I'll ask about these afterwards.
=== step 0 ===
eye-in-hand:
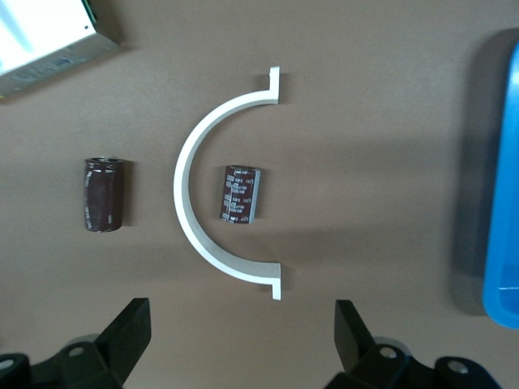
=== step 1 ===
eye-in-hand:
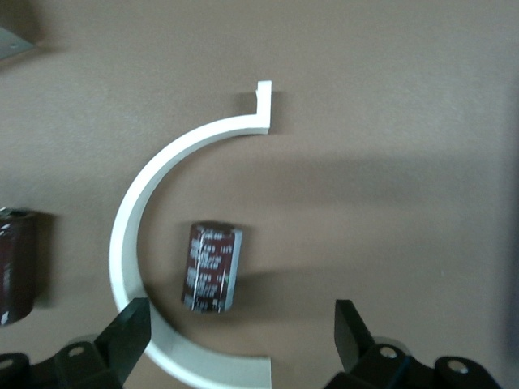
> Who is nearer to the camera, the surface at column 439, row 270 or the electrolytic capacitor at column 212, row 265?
electrolytic capacitor at column 212, row 265
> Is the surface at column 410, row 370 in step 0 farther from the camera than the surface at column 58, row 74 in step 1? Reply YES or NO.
NO
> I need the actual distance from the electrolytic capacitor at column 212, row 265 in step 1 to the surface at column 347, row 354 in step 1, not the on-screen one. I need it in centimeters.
8.0
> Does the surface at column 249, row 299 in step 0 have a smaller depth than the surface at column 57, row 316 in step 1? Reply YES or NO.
NO
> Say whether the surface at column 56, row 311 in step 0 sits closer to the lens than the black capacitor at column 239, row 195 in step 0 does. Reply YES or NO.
NO
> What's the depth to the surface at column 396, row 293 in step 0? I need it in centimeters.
31.0
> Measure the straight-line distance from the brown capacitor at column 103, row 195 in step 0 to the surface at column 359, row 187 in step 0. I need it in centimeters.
22.4
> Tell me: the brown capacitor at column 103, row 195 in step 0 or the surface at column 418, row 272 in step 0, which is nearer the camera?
brown capacitor at column 103, row 195 in step 0
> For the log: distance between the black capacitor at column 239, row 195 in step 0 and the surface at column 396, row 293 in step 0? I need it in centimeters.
18.7
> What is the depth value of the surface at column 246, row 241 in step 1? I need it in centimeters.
19.9
